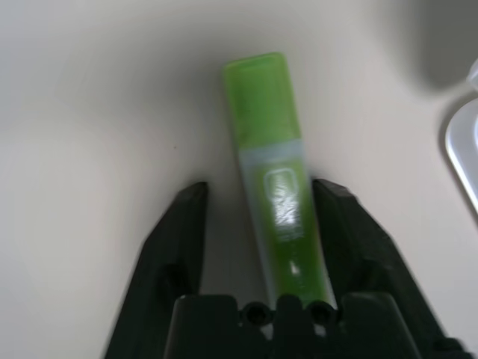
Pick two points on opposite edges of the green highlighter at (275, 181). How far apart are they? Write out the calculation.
Physical span ≈ 2.2 cm
Edge pixels: (245, 187), (307, 175)
Apparent span = sqrt((307 - 245)^2 + (187 - 175)^2) = 63 px
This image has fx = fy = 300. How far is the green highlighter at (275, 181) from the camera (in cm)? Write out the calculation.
Distance from the camera = focal length * physical span / apparent span = 300 * 2.2 / 63 = 10.5 cm
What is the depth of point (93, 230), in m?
0.114
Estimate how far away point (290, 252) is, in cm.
10.3
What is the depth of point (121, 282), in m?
0.115
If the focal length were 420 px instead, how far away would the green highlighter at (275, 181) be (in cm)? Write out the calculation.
Distance from the camera = focal length * physical span / apparent span = 420 * 2.2 / 63 = 14.7 cm
